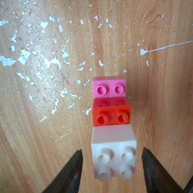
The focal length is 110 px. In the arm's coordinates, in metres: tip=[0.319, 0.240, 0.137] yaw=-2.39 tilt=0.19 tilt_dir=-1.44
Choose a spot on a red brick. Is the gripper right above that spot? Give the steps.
Red brick: pixel (112, 115)
Where the gripper would land: (113, 155)
Offset right in the image ≈ 0.000 m
Offset up in the image ≈ 0.034 m
Image right, in the arm's axes = (cos(yaw), sin(yaw)) = (cos(-2.39), sin(-2.39)) = (-0.731, -0.683)
Image up, in the arm's axes = (-sin(yaw), cos(yaw)) = (0.683, -0.731)
Move = offset right × image right + offset up × image up = 0.000 × (-0.731, -0.683) + 0.034 × (0.683, -0.731) = (0.023, -0.025) m
Goal = tip + move = (0.319, 0.240) + (0.023, -0.025) = (0.342, 0.215) m
Length of the move = √(0.023² + (-0.025)²) = 0.034 m
Lined up (within 0.02 m)? 0.034 ≥ 0.02, so no
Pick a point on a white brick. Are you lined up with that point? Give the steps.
White brick: pixel (113, 150)
Where the gripper would land: (113, 155)
Offset right in the image ≈ -0.001 m
Offset up in the image ≈ 0.018 m
Image right, in the arm's axes = (cos(yaw), sin(yaw)) = (cos(-2.39), sin(-2.39)) = (-0.731, -0.683)
Image up, in the arm's axes = (-sin(yaw), cos(yaw)) = (0.683, -0.731)
Move = offset right × image right + offset up × image up = -0.001 × (-0.731, -0.683) + 0.018 × (0.683, -0.731) = (0.013, -0.012) m
Goal = tip + move = (0.319, 0.240) + (0.013, -0.012) = (0.332, 0.228) m
Length of the move = √(0.013² + (-0.012)²) = 0.018 m
Lined up (within 0.02 m)? 0.018 < 0.02, so yes
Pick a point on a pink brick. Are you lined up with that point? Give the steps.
Pink brick: pixel (109, 87)
Where the gripper would land: (113, 155)
Offset right in the image ≈ 0.000 m
Offset up in the image ≈ 0.052 m
Image right, in the arm's axes = (cos(yaw), sin(yaw)) = (cos(-2.39), sin(-2.39)) = (-0.731, -0.683)
Image up, in the arm's axes = (-sin(yaw), cos(yaw)) = (0.683, -0.731)
Move = offset right × image right + offset up × image up = 0.000 × (-0.731, -0.683) + 0.052 × (0.683, -0.731) = (0.036, -0.038) m
Goal = tip + move = (0.319, 0.240) + (0.036, -0.038) = (0.355, 0.202) m
Length of the move = √(0.036² + (-0.038)²) = 0.052 m
Lined up (within 0.02 m)? 0.052 ≥ 0.02, so no
